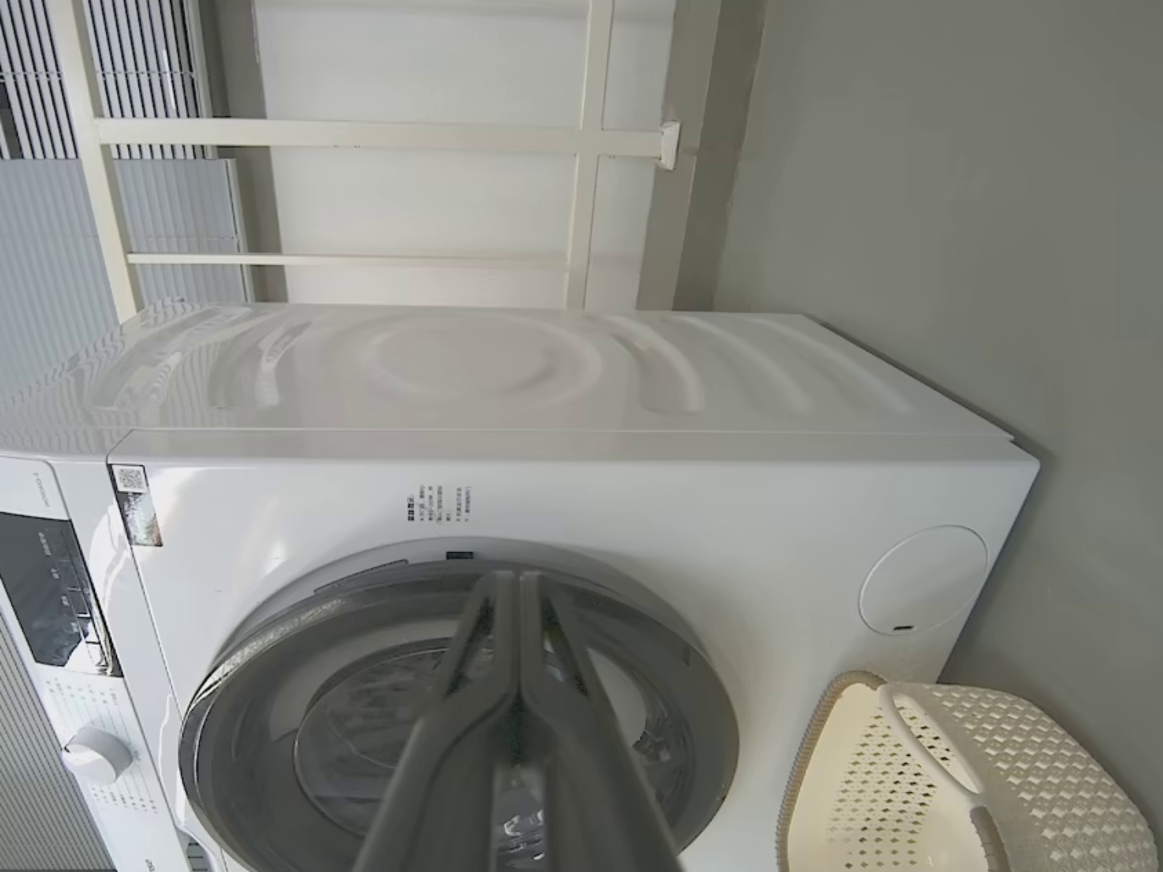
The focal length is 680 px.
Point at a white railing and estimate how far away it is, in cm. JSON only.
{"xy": [587, 142], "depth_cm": 109.3}
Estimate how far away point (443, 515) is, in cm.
47.5
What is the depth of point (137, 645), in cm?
52.8
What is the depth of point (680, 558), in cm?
50.3
